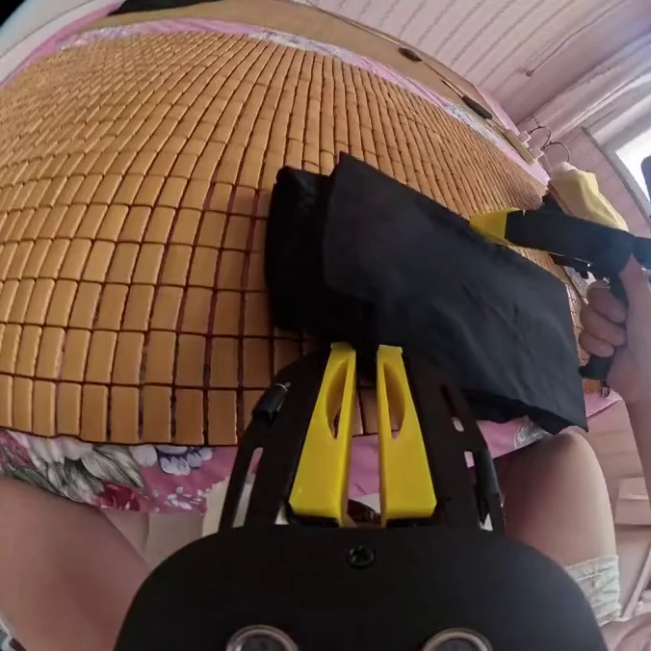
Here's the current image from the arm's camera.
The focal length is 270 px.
Guess how far point 242,411 is from the lens. I need it in cm. Round it.
21

Distance between point 457,204 and point 168,465 please
I need it in cm. Round it.
60

9.2cm: is point 449,551 farther than that from the camera?
no

